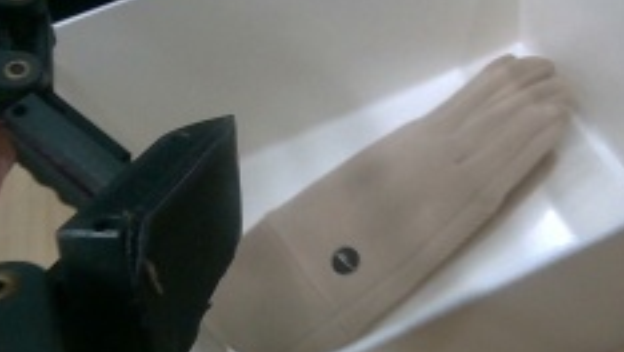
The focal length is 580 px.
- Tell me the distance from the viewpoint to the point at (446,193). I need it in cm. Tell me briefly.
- 31.3 cm or so.
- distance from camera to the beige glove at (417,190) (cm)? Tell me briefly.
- Maybe 31.6 cm.
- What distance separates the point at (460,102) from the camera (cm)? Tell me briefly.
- Around 33.7 cm.
